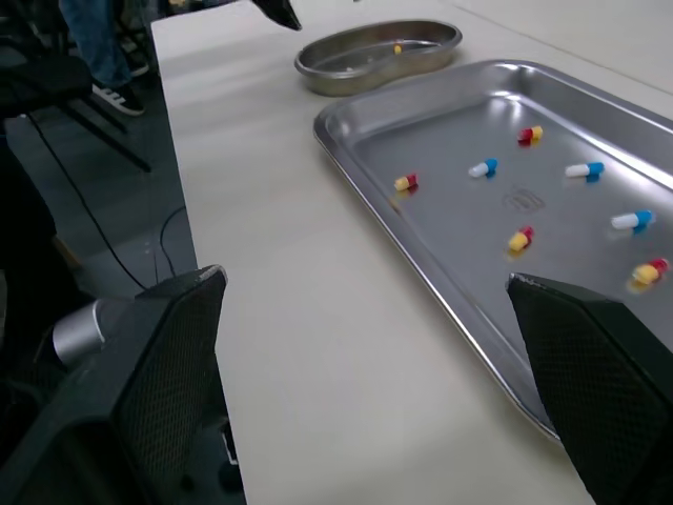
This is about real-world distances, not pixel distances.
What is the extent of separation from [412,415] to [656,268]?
0.148 m

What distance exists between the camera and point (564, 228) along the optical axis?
9.55 inches

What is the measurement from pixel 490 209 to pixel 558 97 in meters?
0.146

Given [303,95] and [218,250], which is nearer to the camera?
[218,250]

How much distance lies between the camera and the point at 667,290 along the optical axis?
20.4 centimetres

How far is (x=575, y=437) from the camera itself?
7.5 cm

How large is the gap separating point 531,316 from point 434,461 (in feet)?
0.316

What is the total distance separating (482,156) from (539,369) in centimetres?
24.6

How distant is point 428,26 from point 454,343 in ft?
1.306

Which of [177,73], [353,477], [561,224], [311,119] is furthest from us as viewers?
[177,73]

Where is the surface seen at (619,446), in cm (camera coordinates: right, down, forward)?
(4.5, 3.1, 6.4)

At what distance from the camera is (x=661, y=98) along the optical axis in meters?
0.336

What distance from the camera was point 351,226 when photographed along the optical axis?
0.268 metres

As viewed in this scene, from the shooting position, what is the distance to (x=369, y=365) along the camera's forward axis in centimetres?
19.5

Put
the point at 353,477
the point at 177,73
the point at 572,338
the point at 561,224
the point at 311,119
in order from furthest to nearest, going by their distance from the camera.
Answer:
the point at 177,73
the point at 311,119
the point at 561,224
the point at 353,477
the point at 572,338

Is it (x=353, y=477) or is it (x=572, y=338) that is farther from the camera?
(x=353, y=477)

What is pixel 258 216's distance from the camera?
0.288 meters

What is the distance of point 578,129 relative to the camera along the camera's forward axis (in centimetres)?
31.3

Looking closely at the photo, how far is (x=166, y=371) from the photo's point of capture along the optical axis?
6.7 cm

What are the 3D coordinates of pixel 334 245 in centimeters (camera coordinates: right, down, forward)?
(-0.1, -0.6, 25.8)

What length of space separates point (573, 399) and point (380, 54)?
0.472m

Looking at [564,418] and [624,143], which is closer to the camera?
[564,418]

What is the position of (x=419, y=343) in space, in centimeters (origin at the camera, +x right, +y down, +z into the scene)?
(4.0, 4.3, 20.0)
